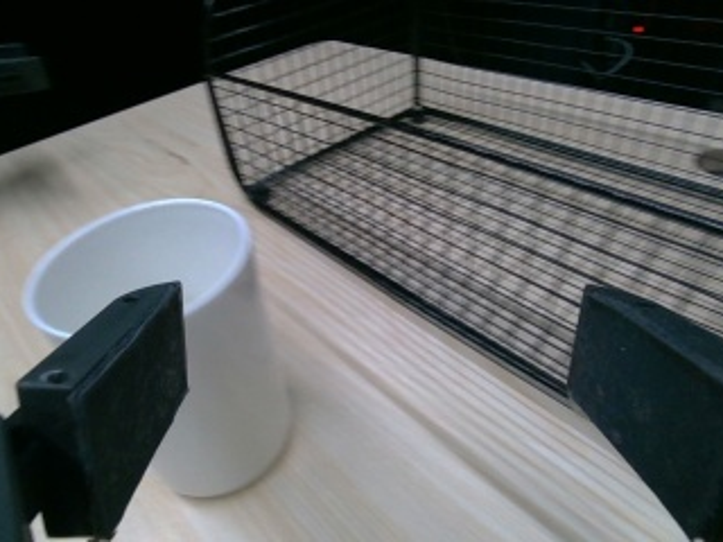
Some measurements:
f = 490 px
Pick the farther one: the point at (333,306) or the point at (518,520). the point at (333,306)
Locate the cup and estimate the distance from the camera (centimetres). (224,373), 15.7 centimeters
